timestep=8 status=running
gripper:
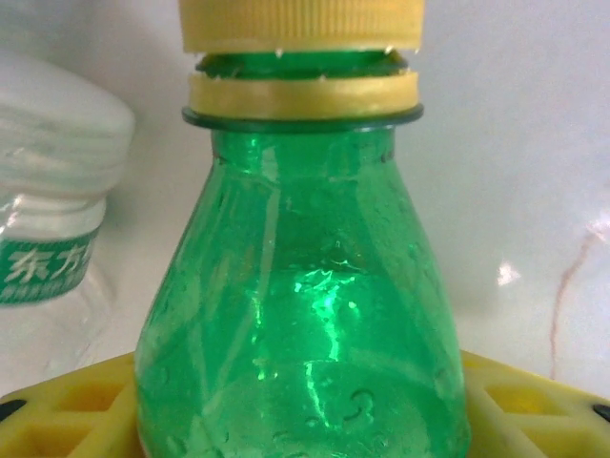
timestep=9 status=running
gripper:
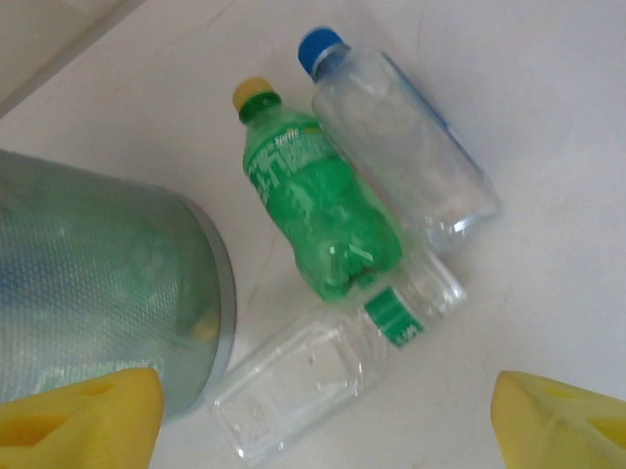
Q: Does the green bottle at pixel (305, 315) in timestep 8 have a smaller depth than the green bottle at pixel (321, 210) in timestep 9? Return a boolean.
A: True
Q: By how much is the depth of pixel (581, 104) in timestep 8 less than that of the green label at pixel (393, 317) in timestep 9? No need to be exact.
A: 15 cm.
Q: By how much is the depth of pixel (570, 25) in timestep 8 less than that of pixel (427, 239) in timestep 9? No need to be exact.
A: 15 cm.
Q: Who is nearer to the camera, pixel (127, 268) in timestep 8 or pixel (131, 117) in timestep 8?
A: Pixel (131, 117) in timestep 8.
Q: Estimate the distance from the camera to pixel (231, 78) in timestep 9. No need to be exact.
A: 36 cm.
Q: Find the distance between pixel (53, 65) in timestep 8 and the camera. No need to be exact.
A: 10 cm.
